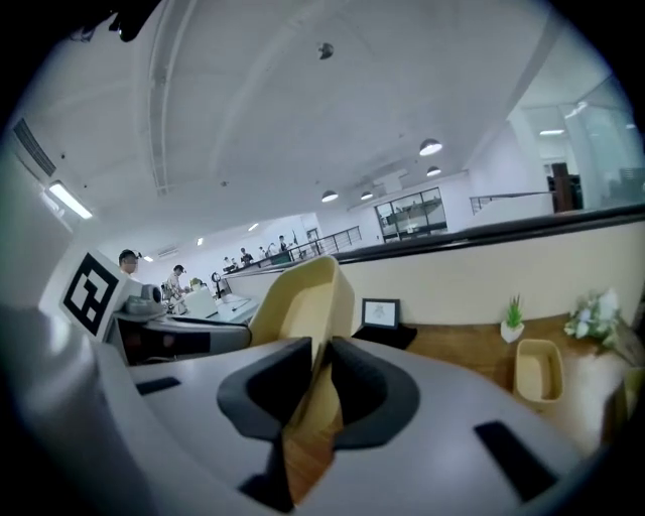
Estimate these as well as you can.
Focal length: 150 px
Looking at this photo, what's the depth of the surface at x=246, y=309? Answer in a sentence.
The range from the camera to the surface at x=246, y=309 is 1.21 m.

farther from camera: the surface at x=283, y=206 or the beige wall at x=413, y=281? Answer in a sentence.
Depth comparison of the surface at x=283, y=206 and the beige wall at x=413, y=281: the farther is the surface at x=283, y=206.

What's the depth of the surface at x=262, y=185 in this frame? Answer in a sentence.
The surface at x=262, y=185 has a depth from the camera of 3.71 m.

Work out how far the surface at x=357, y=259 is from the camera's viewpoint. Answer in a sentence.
Looking through the camera, the surface at x=357, y=259 is about 0.58 m away.

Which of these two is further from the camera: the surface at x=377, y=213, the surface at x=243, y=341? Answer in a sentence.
Seen from the camera, of the surface at x=377, y=213 and the surface at x=243, y=341 the further one is the surface at x=377, y=213.

